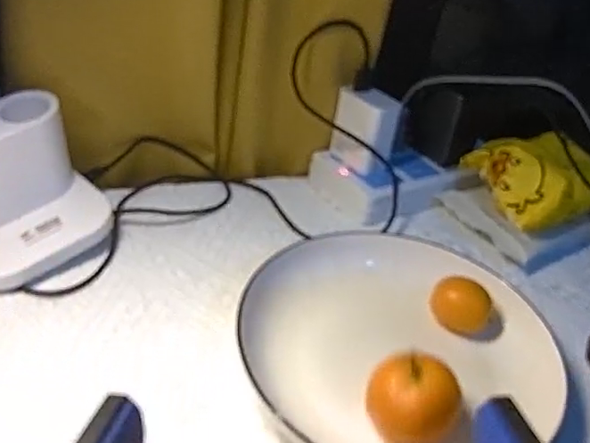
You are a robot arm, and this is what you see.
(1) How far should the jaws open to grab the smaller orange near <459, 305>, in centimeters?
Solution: 3.8
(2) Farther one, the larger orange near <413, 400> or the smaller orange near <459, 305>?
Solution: smaller orange
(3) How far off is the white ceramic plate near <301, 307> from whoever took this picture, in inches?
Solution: 11.9
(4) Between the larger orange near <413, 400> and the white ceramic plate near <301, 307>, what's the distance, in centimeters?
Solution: 9.4
